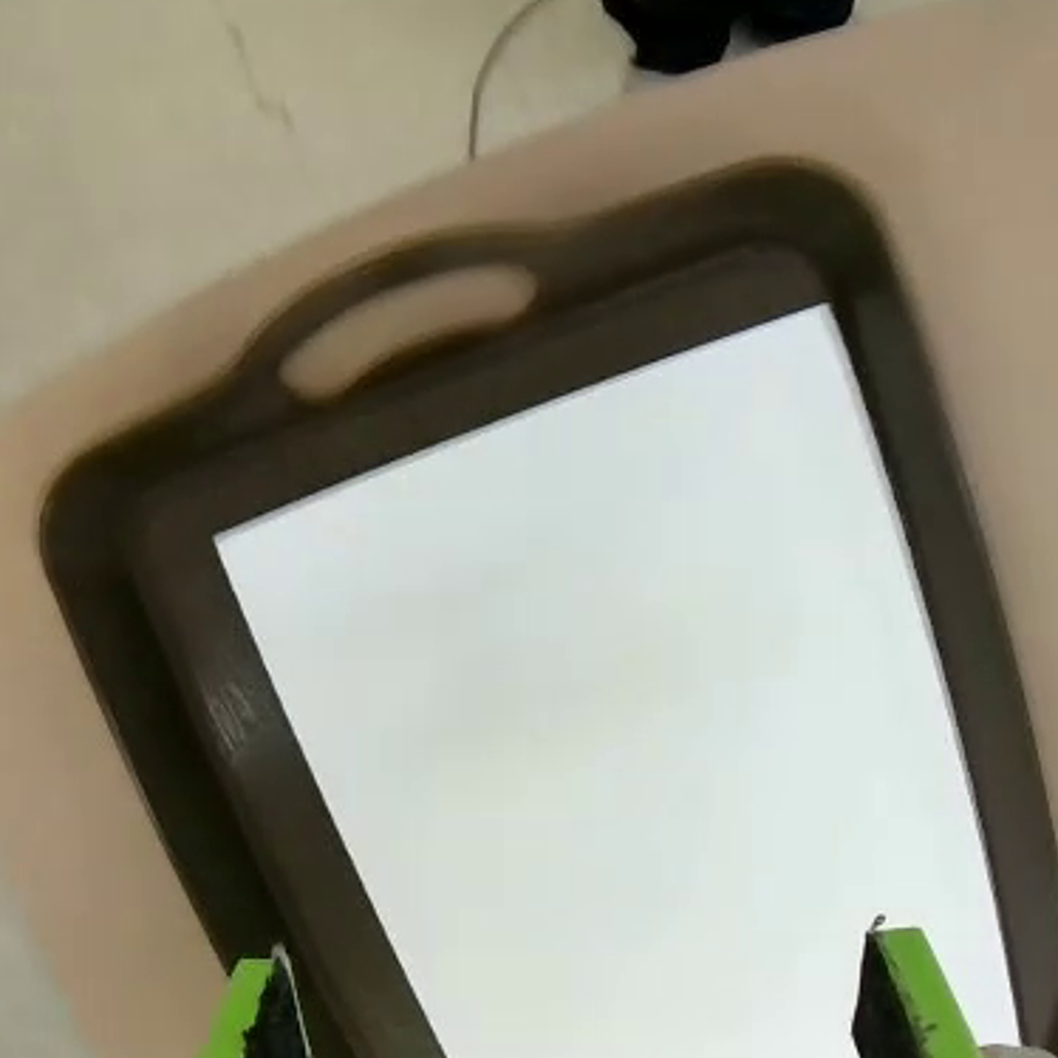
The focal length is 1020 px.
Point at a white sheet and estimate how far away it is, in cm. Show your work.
Position in the image: (598, 652)
Endpoints: (371, 897), (941, 678)
Apparent size = √((941 − 371)² + (897 − 678)²) = 611 px
Real size ≈ 21.3 cm
Depth = focal length × real size ÷ apparent size = 1020 × 21.3 ÷ 611 = 35.6 cm
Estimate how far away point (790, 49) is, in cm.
27.4
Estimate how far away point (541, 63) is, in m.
1.06
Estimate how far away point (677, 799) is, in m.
0.34
